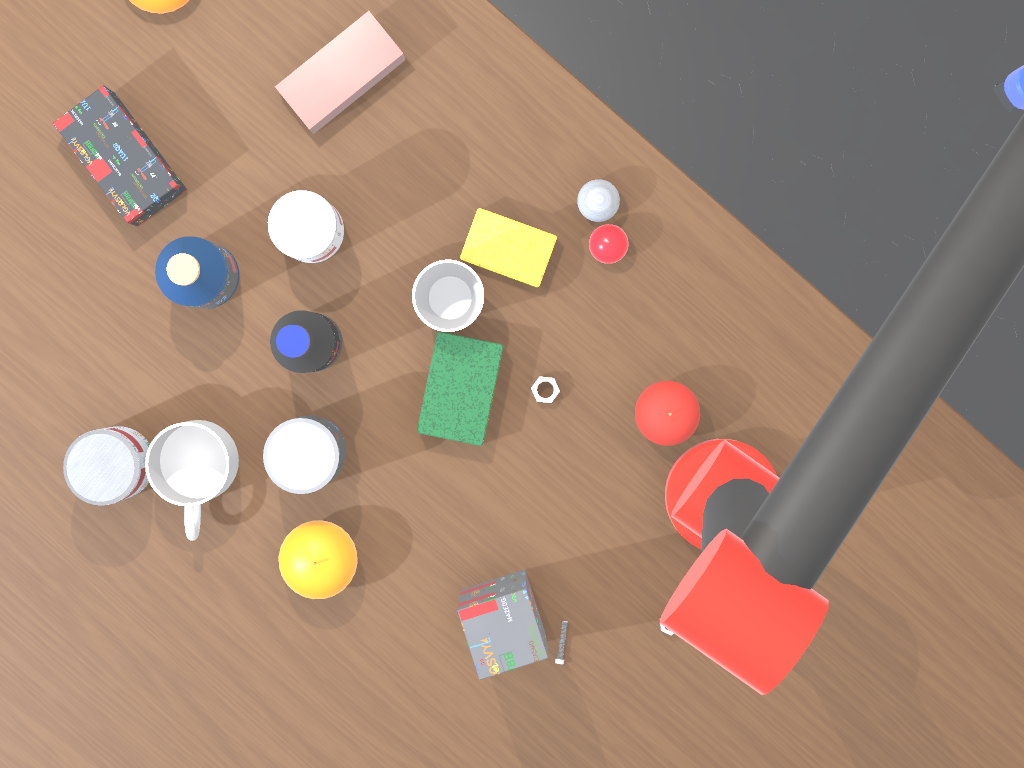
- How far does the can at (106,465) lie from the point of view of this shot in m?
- 2.27 m
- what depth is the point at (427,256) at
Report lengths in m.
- 2.38 m
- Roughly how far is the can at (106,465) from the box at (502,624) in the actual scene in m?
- 0.42 m
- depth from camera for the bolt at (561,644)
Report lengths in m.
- 2.38 m
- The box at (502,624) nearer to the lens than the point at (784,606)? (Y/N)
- N
